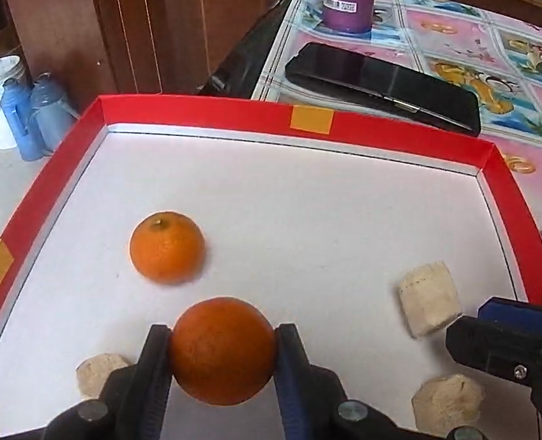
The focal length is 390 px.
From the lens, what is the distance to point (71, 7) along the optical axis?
3.569 ft

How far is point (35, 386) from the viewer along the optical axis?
4.98 inches

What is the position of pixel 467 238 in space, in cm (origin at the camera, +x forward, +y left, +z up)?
(20.1, -11.1, -0.9)

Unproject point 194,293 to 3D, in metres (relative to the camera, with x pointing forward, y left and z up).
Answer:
(0.164, 0.032, -0.031)

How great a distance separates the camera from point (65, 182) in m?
0.193

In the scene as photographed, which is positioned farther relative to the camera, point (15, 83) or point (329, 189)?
point (15, 83)

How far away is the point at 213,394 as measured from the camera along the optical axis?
0.100 meters

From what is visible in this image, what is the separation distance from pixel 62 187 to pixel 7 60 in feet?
5.588

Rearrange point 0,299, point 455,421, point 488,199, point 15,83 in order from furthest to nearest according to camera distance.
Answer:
point 15,83, point 488,199, point 0,299, point 455,421

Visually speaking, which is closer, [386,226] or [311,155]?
[386,226]

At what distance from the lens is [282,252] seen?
183 mm

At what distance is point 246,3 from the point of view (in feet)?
3.855

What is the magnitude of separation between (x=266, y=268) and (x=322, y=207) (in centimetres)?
4.9

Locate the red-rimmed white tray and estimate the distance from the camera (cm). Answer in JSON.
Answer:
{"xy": [503, 178], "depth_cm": 20.9}

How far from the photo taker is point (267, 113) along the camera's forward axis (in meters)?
0.225

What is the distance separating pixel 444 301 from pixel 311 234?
0.239ft

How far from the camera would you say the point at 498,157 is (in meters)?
0.216

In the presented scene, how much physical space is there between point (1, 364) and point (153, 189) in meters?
0.119

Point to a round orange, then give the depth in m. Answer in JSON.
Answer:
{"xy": [222, 351], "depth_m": 0.100}
